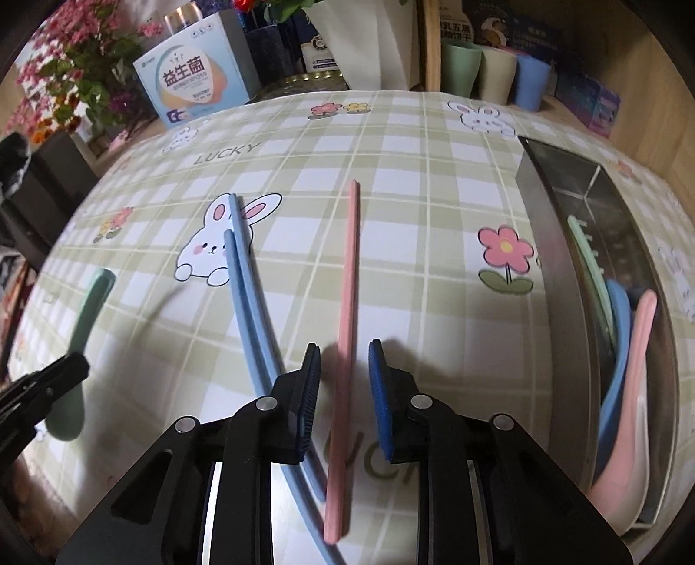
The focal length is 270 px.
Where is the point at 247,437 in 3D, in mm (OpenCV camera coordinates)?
(-26, 41, 63)

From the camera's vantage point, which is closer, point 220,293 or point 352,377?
point 352,377

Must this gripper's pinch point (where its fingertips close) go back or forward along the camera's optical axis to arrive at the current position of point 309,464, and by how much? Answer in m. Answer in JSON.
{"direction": "back", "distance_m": 0.024}

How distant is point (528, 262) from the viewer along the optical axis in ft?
0.470

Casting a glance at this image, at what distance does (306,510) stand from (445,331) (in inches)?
4.47

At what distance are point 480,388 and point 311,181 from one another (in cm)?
19.1

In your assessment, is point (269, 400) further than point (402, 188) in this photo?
No

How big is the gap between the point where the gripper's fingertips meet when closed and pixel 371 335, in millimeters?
20

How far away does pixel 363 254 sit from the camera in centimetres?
16.2

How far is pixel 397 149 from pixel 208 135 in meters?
0.292

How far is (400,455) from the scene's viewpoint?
0.199 ft

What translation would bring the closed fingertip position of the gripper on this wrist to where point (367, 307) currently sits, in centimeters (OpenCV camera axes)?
(1.2, -2.7, 1.5)

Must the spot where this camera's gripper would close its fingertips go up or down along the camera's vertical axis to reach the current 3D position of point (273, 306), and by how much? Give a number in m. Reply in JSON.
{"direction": "up", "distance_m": 0.027}

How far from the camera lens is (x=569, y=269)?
0.100 meters

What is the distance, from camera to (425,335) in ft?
0.431

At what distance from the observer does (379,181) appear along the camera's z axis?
0.644 ft

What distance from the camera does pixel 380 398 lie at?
0.275 ft

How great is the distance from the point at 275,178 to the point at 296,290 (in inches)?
4.72

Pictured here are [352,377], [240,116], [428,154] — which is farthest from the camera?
[240,116]

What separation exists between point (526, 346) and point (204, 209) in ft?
0.871

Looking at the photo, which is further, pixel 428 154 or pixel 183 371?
pixel 428 154

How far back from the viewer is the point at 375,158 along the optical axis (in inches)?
8.41

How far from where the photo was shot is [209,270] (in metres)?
0.175

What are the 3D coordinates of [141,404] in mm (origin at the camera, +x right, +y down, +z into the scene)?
(-134, 77, 129)

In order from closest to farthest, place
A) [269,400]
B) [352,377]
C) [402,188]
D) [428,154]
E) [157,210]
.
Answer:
1. [269,400]
2. [352,377]
3. [402,188]
4. [428,154]
5. [157,210]

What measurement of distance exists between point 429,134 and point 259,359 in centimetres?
25.2

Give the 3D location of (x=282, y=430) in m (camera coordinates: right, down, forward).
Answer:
(-0.017, 0.041, 0.069)
